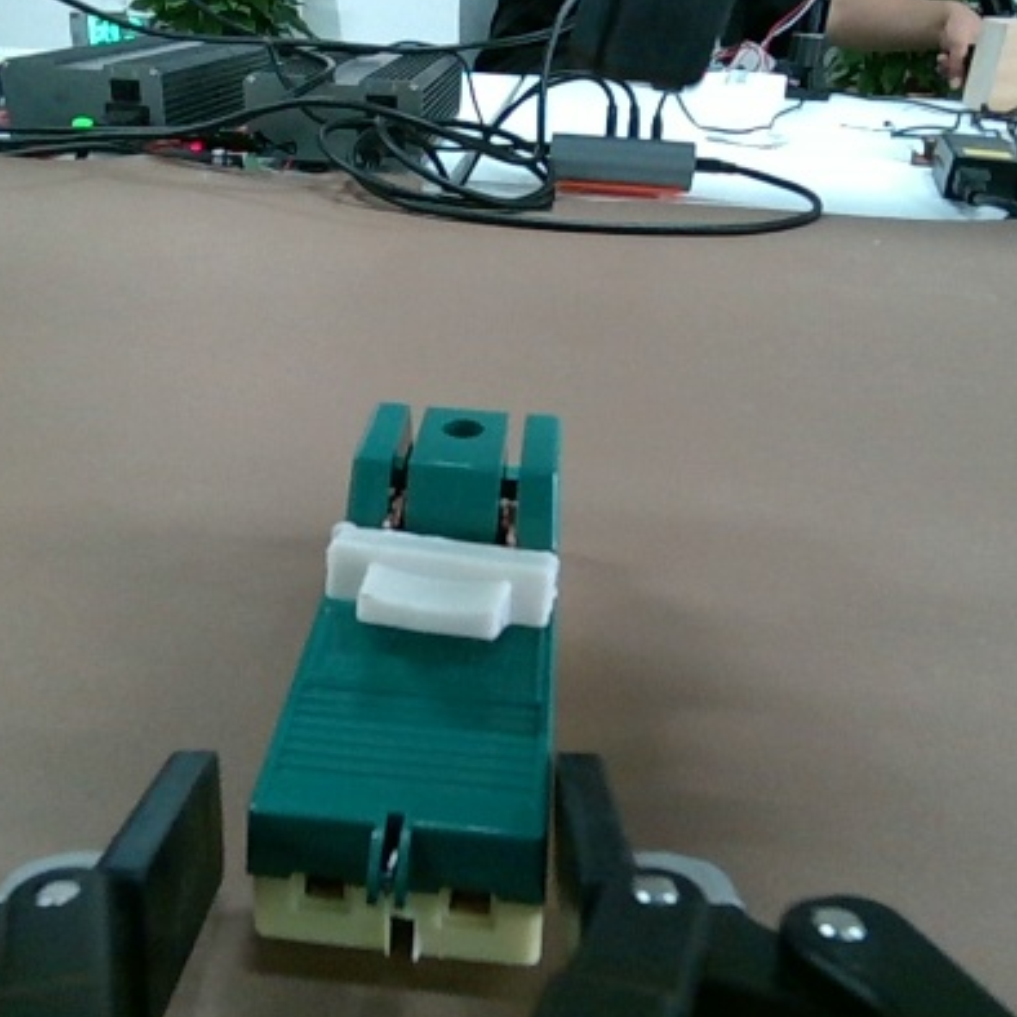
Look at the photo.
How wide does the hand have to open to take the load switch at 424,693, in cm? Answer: 4.3 centimeters
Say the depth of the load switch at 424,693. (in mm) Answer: 162 millimeters
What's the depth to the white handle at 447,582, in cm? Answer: 16.3 centimeters
